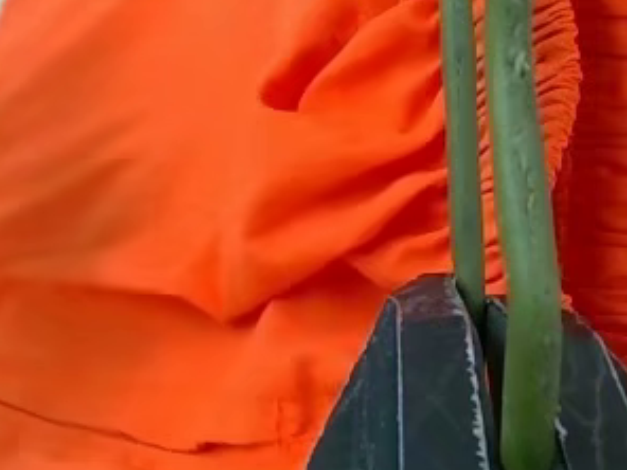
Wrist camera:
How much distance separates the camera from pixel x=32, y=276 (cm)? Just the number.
24.1
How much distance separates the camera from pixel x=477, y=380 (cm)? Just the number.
6.6
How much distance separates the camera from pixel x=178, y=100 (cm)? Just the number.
25.3
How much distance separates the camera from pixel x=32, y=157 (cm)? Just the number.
28.5
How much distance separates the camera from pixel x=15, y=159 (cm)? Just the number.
29.8
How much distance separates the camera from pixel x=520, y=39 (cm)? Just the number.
6.6
